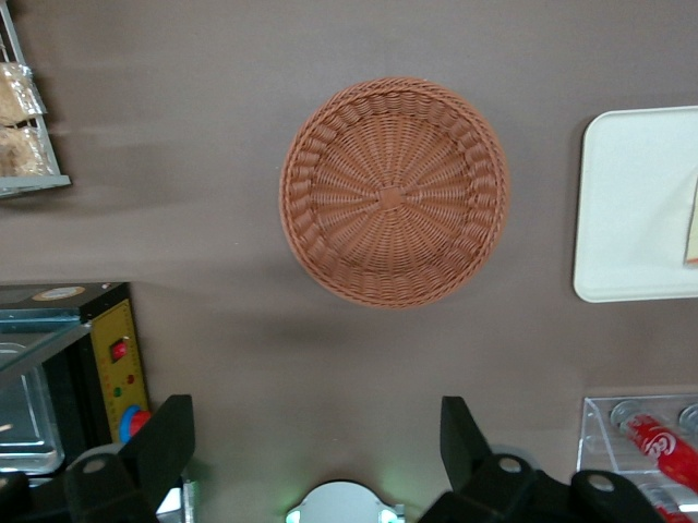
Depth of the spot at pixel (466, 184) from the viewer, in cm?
It's 57.2 centimetres away.
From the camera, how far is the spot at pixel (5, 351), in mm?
Looks like 481 millimetres.
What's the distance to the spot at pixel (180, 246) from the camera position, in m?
Approximately 0.620 metres.
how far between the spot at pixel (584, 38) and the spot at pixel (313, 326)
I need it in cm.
Around 53.6 centimetres.
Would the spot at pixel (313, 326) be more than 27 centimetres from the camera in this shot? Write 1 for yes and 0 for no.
1
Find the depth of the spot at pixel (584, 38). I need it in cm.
Approximately 54.1 centimetres.
